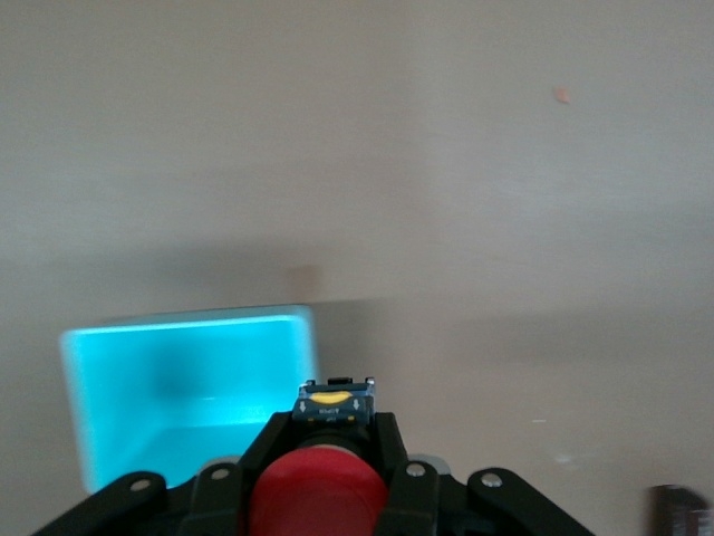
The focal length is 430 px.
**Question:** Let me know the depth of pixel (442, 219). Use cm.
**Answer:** approximately 32.1 cm

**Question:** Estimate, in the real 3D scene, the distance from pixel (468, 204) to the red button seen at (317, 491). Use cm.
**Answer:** approximately 25.0 cm

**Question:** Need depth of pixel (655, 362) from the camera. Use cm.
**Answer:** approximately 33.3 cm

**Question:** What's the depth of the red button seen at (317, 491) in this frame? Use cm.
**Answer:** approximately 11.3 cm

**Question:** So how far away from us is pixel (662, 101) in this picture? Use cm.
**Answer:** approximately 30.9 cm

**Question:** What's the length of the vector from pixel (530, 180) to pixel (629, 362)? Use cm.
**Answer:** approximately 16.2 cm

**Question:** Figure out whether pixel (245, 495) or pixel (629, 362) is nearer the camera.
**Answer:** pixel (245, 495)

